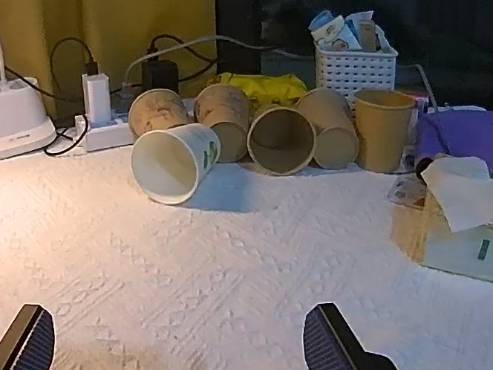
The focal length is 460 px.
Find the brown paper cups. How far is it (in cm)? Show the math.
Pixel: (282, 138)
Endpoints: (247, 134), (314, 148)
Size in the image = √((314 − 247)² + (148 − 134)²) = 68 px
Actual size ≈ 7.5 cm
Depth = focal length × actual size / size in the image = 460 × 7.5 / 68 = 50.7 cm
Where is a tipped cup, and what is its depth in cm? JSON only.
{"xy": [174, 164], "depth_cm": 44.1}
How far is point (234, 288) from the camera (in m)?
0.33
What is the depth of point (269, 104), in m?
0.55
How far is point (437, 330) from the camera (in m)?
0.27
